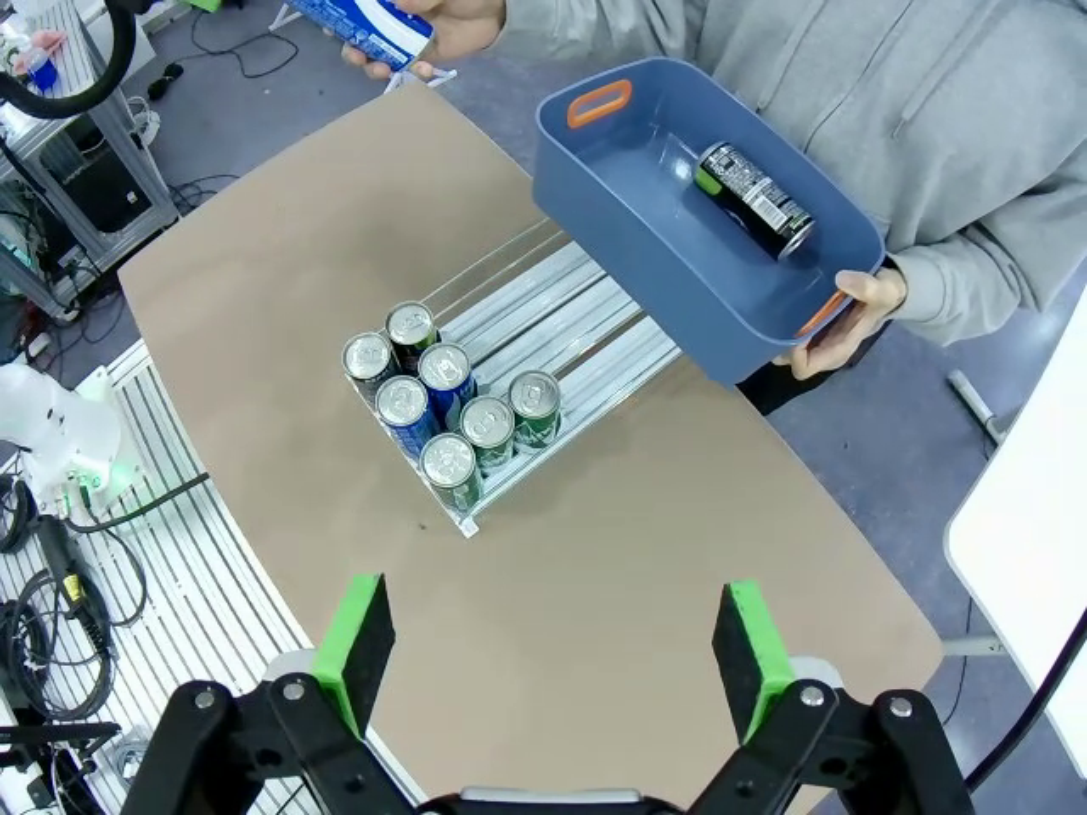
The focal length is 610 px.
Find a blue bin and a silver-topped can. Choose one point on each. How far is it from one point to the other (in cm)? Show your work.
Blue bin: at (624, 136), depth ≈ 55.6 cm
Silver-topped can: at (447, 462), depth ≈ 56.3 cm
Difference in the image plane ≈ 36.2 cm
Depth difference = 56.3 - 55.6 = 0.7 cm
Total distance = sqrt(difference in the image plane^2 + depth difference^2) = sqrt(36.2^2 + 0.7^2) = 36.2 cm
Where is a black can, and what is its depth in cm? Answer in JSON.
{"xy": [778, 224], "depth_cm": 48.8}
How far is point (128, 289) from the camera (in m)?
0.771
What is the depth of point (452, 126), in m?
0.874
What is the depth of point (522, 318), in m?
0.763
